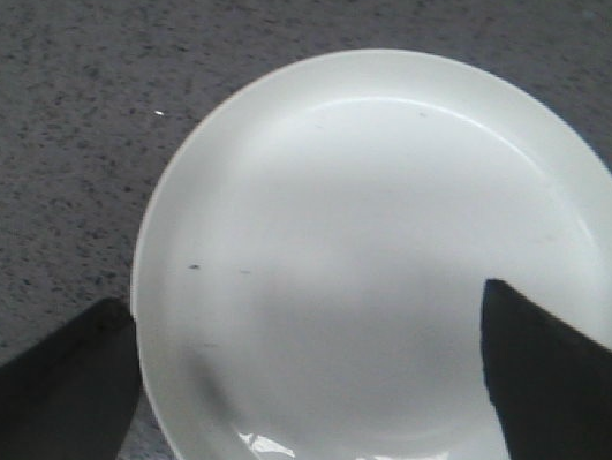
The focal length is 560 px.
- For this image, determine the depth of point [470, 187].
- Approximately 230 millimeters
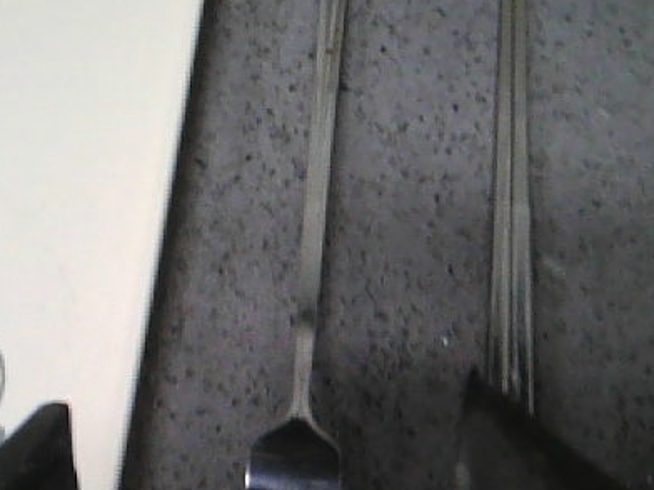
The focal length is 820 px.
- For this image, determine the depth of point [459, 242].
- Approximately 240 millimeters
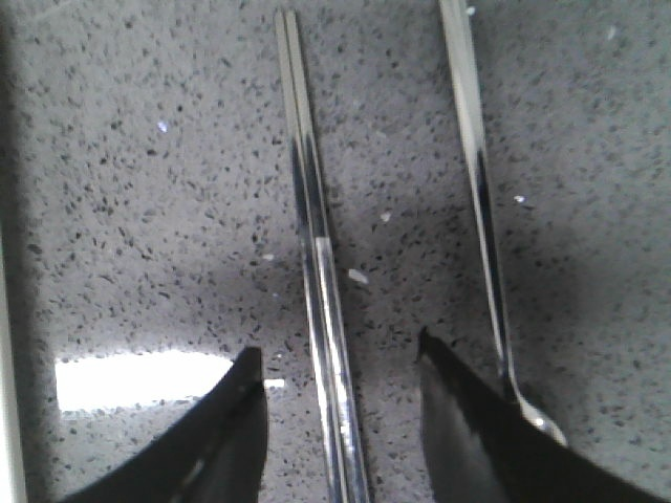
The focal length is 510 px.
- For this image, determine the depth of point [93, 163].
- Approximately 169 millimeters
